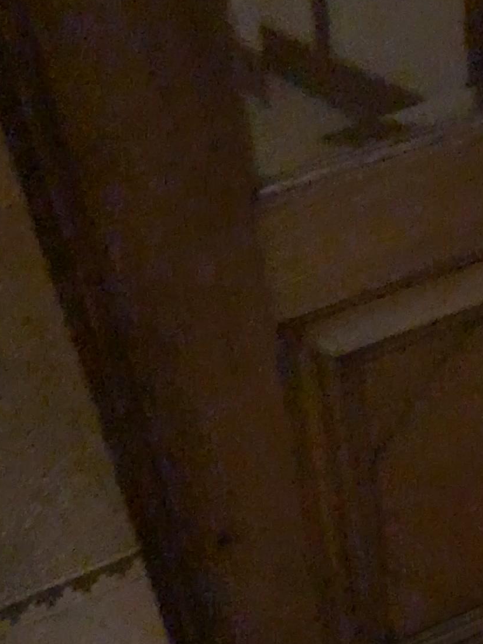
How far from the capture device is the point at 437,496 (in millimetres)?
1266

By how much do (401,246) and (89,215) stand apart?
36 centimetres

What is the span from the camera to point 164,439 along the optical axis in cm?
104

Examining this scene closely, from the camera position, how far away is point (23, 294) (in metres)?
3.27

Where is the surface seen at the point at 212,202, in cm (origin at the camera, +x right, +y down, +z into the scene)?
(-3, -12, 94)

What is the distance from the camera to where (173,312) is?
98cm

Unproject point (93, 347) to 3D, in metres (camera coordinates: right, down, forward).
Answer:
(-0.15, 0.03, 0.97)

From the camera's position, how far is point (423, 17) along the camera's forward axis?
11.2 feet

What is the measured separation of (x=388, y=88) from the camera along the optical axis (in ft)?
12.5

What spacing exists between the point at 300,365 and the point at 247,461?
0.44 ft

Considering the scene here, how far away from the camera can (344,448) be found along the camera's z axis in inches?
45.5

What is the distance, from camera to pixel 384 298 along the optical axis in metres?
1.08

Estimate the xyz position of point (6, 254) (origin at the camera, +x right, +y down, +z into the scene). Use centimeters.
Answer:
(-89, -25, 359)

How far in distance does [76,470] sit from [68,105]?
1.64 m

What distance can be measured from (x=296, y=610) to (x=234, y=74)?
2.39 ft

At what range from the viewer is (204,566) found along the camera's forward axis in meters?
1.15
